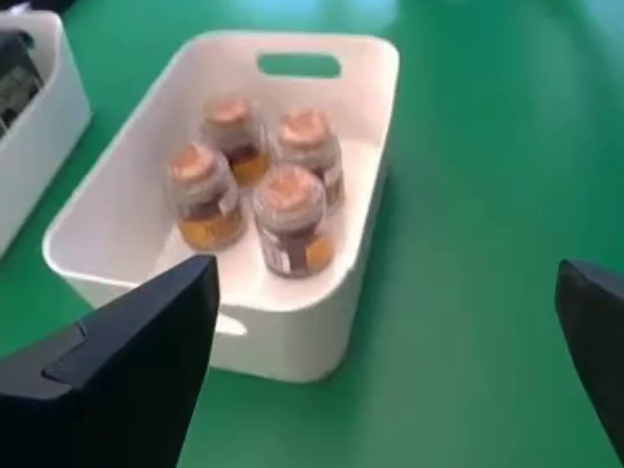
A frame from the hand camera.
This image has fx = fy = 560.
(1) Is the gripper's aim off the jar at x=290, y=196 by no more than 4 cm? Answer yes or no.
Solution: no
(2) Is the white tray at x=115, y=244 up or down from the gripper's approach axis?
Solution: down
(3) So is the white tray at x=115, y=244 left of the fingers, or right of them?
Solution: left
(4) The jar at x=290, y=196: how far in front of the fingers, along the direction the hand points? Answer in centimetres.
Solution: 16.9 cm
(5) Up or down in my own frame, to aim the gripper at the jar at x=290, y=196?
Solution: down
